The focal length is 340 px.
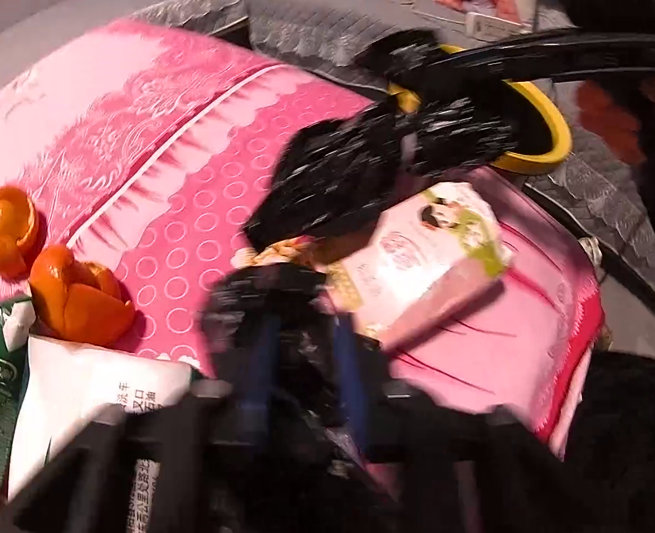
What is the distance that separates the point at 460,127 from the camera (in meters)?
0.152

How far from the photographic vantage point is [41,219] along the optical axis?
0.190 metres

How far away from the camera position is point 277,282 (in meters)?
0.119

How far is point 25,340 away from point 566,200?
1.147 metres

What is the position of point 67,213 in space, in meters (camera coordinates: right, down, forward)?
(-0.190, -0.035, 0.196)

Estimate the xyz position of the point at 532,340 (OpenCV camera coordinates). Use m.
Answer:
(0.125, 0.047, 0.178)

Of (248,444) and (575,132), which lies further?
(575,132)

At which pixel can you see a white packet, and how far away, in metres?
(84, 398), 0.096 metres

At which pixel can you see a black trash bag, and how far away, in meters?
(363, 175), 0.155 meters

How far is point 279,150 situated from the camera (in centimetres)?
23.1

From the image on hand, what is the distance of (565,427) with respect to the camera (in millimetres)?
169

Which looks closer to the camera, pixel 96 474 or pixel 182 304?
pixel 96 474

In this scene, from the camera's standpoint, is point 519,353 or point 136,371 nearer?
point 136,371

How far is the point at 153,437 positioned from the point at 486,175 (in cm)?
26.5

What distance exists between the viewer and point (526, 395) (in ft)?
0.533

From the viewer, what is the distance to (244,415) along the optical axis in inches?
2.90

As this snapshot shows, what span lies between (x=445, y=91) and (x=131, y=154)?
0.741 ft

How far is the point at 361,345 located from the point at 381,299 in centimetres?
5.7

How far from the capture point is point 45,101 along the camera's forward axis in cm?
25.8

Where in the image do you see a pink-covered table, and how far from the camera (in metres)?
(207, 164), 0.222 metres

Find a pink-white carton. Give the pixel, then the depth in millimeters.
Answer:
(424, 258), 158 millimeters
